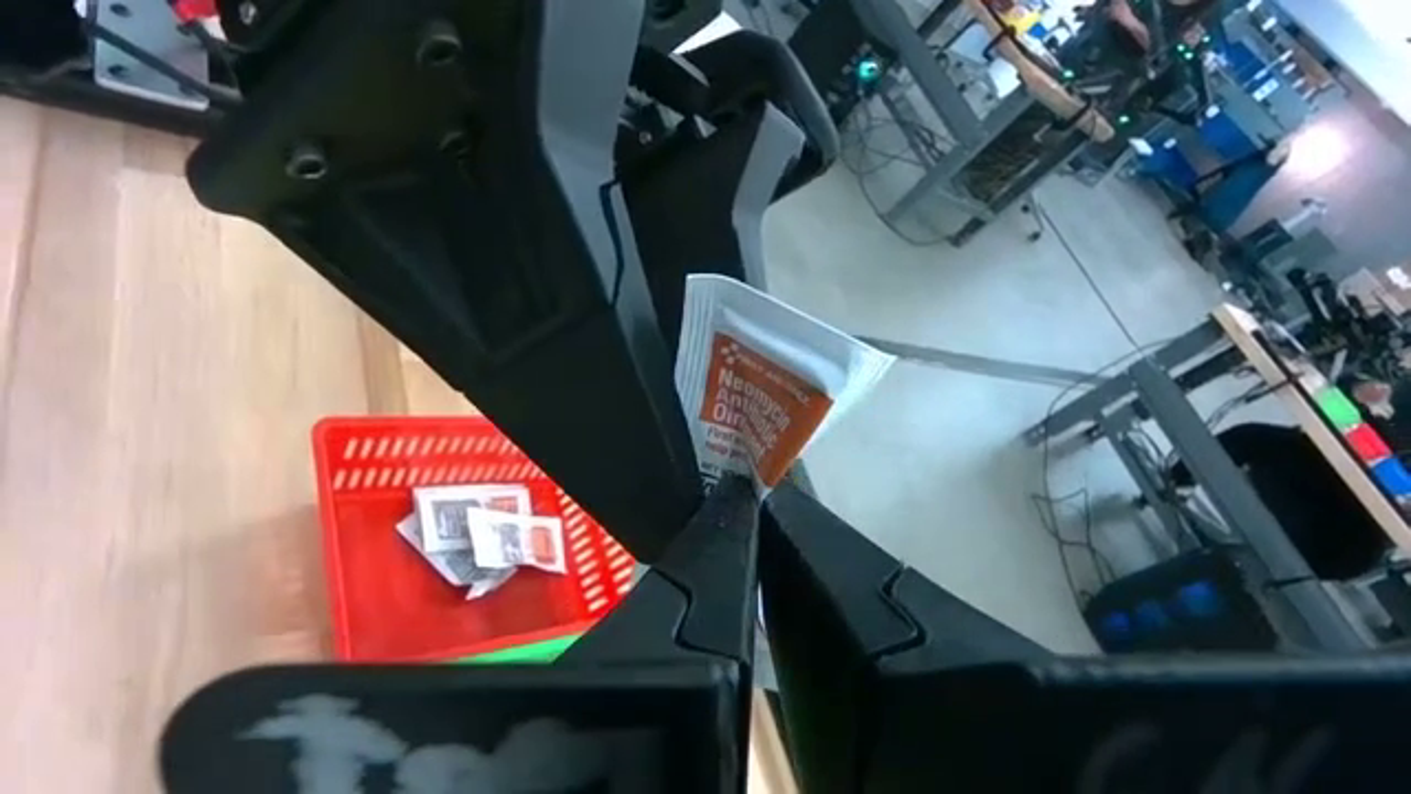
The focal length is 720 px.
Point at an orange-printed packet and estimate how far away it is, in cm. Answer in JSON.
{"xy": [777, 373], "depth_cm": 10.4}
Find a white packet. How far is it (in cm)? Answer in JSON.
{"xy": [512, 539], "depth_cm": 38.5}
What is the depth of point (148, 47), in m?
0.395
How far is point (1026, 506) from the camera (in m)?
2.522
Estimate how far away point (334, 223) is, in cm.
9.7
